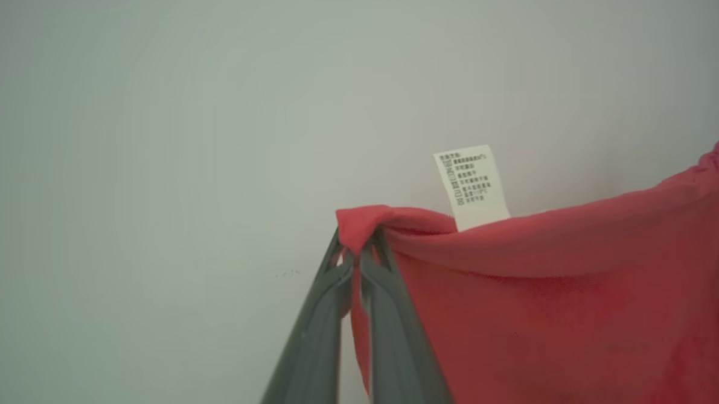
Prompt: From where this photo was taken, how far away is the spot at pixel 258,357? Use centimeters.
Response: Estimated at 24.7 cm.

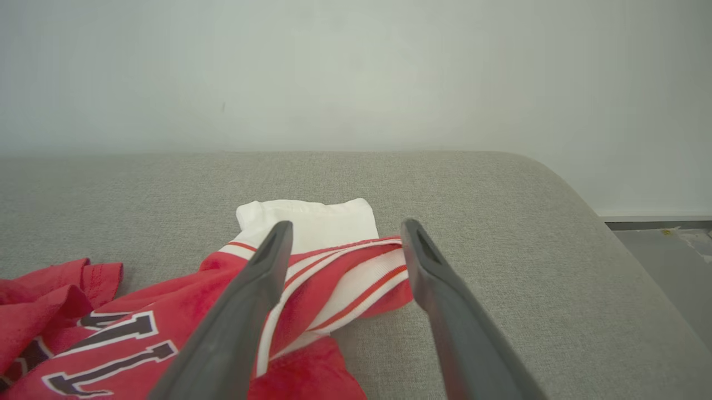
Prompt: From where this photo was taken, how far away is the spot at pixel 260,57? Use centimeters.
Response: Estimated at 39.3 cm.

